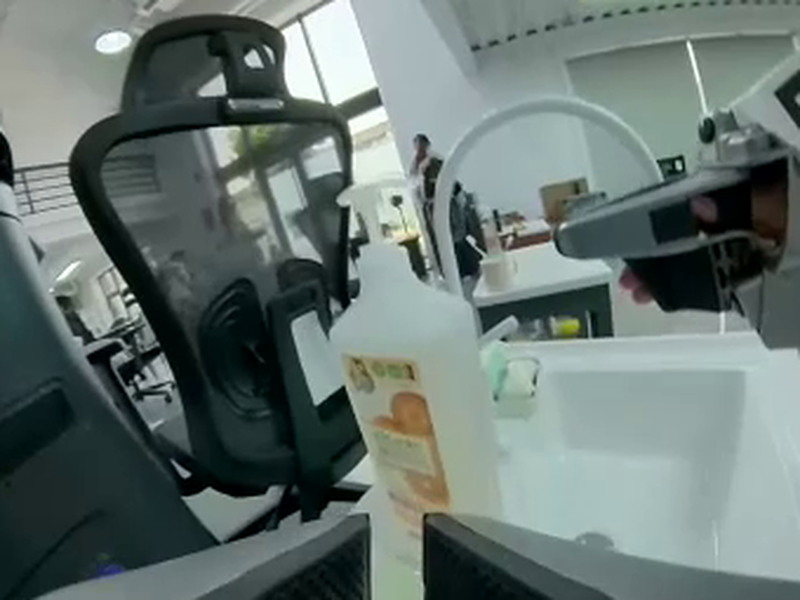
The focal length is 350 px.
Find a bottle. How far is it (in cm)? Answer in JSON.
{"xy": [405, 342], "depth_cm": 21.7}
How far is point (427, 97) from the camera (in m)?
4.092
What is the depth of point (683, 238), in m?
0.140
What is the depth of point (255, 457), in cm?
59.3
